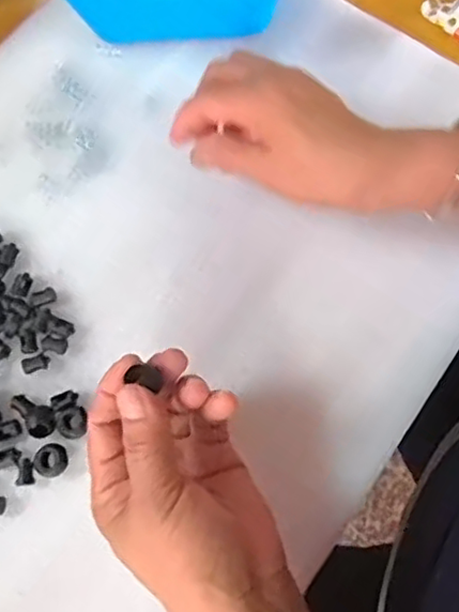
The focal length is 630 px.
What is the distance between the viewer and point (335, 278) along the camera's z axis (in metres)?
0.39

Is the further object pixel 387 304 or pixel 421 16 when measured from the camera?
pixel 421 16

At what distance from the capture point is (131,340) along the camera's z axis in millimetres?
391

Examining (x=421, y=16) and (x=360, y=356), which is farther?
(x=421, y=16)

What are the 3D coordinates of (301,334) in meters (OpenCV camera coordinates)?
(0.046, 0.017, 0.393)

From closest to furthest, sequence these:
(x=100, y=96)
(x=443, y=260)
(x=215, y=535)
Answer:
(x=215, y=535), (x=443, y=260), (x=100, y=96)

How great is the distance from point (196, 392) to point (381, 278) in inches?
5.79

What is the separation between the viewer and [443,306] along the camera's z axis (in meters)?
0.38

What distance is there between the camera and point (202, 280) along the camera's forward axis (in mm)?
398

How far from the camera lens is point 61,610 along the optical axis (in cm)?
35.5

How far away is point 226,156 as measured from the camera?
0.36 metres

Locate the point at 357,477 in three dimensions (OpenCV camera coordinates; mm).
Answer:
(77, 102, 374)

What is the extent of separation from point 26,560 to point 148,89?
0.973ft

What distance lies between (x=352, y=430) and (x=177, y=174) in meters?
0.20

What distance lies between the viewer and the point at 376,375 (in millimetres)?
386

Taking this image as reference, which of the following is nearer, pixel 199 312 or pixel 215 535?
pixel 215 535

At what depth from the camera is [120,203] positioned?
0.41m

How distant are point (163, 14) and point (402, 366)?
27.6cm

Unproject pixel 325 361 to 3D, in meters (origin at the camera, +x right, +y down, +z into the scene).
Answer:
(0.061, 0.034, 0.390)

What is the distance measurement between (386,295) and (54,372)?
206 mm

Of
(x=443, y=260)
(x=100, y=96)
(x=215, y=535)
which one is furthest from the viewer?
(x=100, y=96)

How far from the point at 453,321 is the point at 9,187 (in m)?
0.30

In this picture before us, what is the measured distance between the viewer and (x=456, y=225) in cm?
36.5
